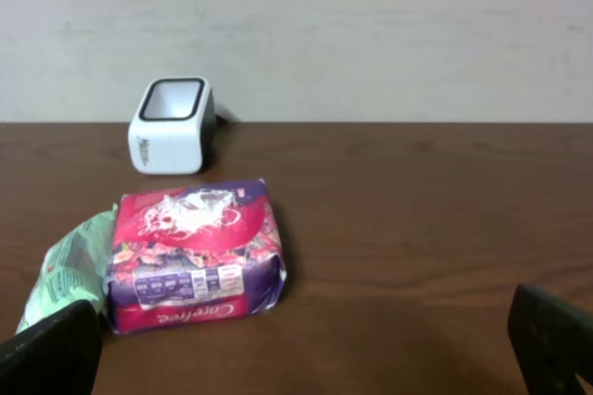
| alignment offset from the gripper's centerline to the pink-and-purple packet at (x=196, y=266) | left: 6.9 cm / down: 9.9 cm |
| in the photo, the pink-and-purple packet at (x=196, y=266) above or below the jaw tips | above |
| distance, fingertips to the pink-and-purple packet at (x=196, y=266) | 20.0 cm |
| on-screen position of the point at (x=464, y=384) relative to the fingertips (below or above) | below |
